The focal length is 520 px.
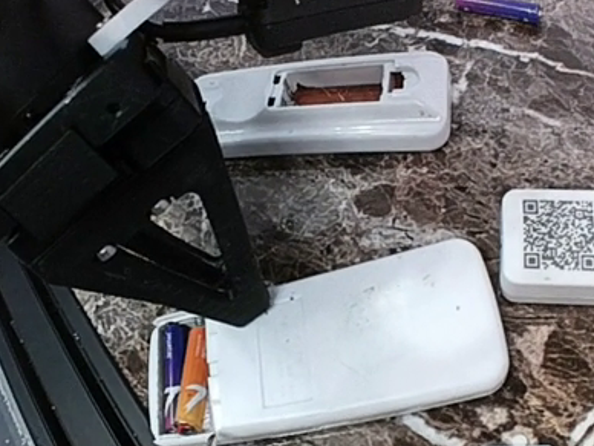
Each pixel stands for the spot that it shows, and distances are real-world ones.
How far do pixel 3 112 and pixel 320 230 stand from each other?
0.435 ft

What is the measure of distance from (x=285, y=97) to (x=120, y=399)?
15.3cm

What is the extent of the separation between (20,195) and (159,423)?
11.2 cm

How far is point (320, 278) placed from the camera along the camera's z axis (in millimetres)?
185

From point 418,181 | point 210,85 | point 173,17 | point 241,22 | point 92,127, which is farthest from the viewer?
point 173,17

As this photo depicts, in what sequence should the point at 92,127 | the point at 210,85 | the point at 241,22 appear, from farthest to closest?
1. the point at 210,85
2. the point at 241,22
3. the point at 92,127

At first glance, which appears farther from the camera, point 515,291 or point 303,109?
point 303,109

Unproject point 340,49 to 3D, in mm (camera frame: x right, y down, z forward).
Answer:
(24, -89, 263)

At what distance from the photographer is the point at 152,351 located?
0.645 feet

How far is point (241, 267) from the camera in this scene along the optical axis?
17.4 cm

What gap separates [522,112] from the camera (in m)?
0.211

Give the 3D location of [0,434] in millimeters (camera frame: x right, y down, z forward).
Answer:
(-145, 104, 214)

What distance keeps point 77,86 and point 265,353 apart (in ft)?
0.368

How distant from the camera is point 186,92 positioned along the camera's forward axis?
0.125m

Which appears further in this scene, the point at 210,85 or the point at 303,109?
the point at 210,85

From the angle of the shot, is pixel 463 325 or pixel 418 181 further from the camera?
pixel 418 181

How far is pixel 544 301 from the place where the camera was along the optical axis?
0.546 feet

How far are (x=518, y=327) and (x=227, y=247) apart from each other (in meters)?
0.105

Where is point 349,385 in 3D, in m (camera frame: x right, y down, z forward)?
(0.018, 0.052, 0.164)

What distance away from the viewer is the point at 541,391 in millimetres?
159

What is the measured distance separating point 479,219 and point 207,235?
0.118 m

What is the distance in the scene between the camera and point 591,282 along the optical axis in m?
0.150

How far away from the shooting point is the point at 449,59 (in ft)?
0.777
